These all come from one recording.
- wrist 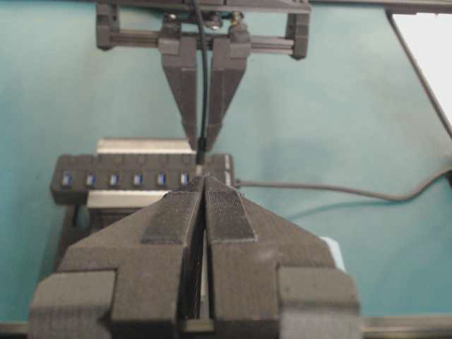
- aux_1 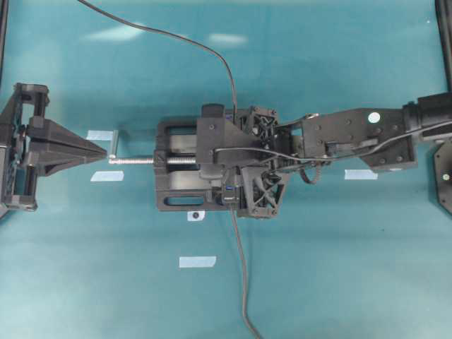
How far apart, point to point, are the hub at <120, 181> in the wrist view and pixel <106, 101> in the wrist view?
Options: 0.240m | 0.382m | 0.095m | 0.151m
0.151m

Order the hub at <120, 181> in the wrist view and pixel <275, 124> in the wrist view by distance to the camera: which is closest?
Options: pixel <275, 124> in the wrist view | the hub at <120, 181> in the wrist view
the hub at <120, 181> in the wrist view

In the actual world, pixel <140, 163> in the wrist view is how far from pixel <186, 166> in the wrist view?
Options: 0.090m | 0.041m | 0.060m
0.041m

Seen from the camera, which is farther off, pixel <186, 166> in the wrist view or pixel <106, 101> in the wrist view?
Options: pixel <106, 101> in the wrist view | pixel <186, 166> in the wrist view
pixel <106, 101> in the wrist view

